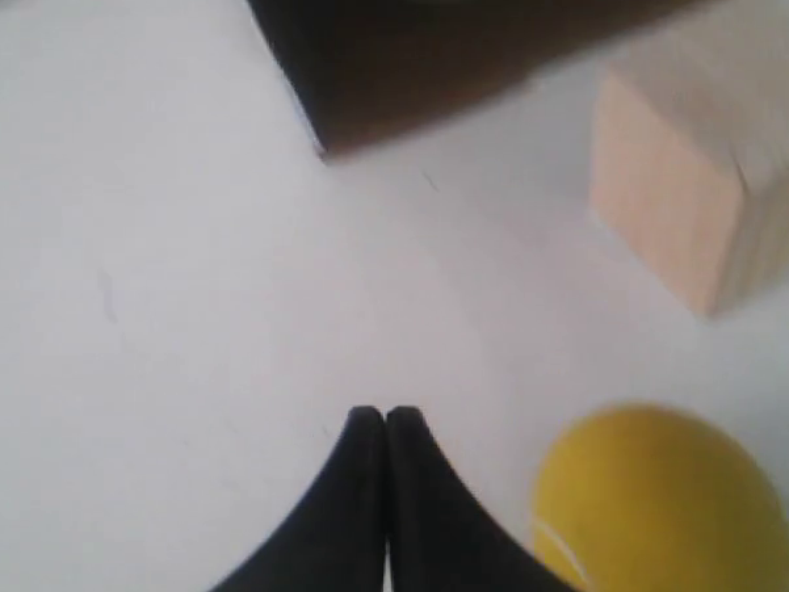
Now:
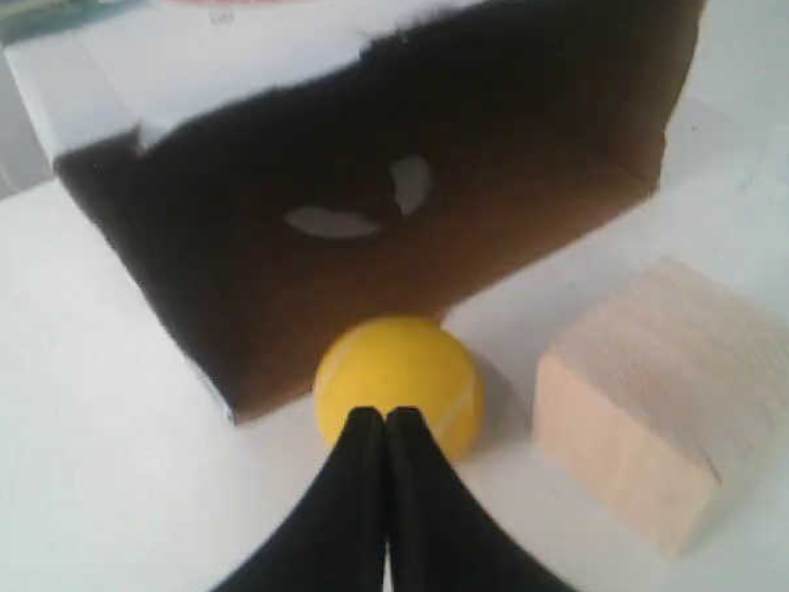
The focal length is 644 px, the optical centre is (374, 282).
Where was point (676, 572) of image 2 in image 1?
[701, 316]
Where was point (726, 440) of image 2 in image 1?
[762, 162]
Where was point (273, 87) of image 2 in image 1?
out of view
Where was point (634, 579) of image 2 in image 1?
[658, 317]
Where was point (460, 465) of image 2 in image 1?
[519, 221]
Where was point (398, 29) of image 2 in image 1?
out of view
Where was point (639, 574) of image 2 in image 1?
[665, 314]
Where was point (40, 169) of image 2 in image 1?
out of view
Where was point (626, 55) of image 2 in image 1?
out of view
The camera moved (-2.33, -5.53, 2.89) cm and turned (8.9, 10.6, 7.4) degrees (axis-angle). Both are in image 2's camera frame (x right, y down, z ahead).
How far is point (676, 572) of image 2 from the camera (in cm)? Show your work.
In image 1: (701, 316)
Lens distortion: small
Without the rotation = (701, 316) rotated by (-8.9, -10.6, -7.4) degrees = (574, 379)
Disparity in y = 379 - 572 = -193 px
Pixels from centre = 379 - 282 = 97 px
Depth = (focal length × move down - pixels from centre × move ahead) / disparity = (644 × (-5.53) - 97 × 2.89) / (-193) = (-3561.32 - 280.33) / (-193) = -3841.65 / (-193) = 19.9 cm
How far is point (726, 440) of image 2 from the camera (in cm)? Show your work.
In image 1: (762, 162)
Lens distortion: small
Without the rotation = (762, 162) rotated by (-8.9, -10.6, -7.4) degrees = (598, 233)
Disparity in y = 233 - 440 = -207 px
Pixels from centre = 233 - 282 = -49 px
Depth = (focal length × move down - pixels from centre × move ahead) / disparity = (644 × (-5.53) - (-49) × 2.89) / (-207) = (-3561.32 - (-141.61)) / (-207) = -3419.71 / (-207) = 16.5 cm
